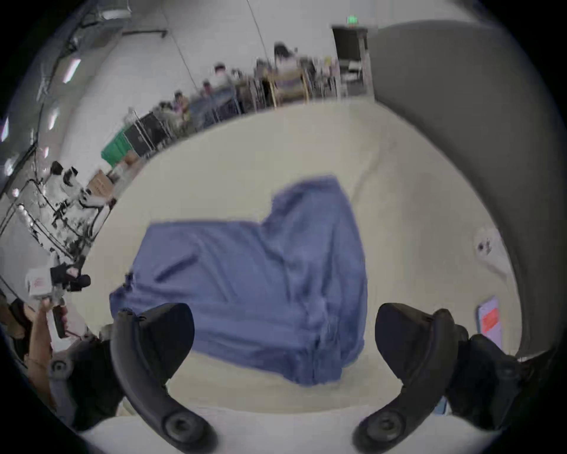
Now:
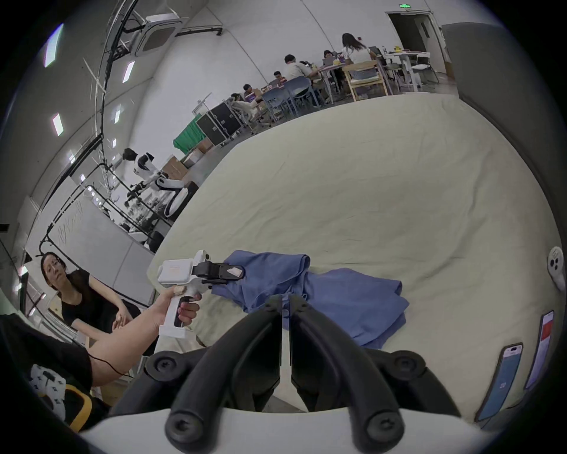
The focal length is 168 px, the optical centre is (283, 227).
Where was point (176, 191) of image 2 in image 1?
[99, 208]
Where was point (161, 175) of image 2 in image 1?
[84, 191]
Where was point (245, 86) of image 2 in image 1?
[177, 94]
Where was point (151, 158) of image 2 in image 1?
[75, 172]
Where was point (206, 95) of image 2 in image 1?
[137, 102]
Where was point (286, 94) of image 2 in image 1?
[211, 104]
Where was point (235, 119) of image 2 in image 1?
[162, 130]
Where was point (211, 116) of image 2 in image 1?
[139, 125]
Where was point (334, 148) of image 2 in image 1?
[225, 158]
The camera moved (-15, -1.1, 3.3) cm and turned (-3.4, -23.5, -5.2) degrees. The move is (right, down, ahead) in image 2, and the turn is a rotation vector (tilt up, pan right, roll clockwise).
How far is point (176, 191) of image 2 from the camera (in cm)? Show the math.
Match in image 1: (99, 208)
Lens distortion: too large to triangulate
Depth by eye ~ 242.0 cm
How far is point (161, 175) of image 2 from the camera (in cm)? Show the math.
Match in image 1: (84, 191)
Lens distortion: too large to triangulate
Depth by eye ~ 206.5 cm
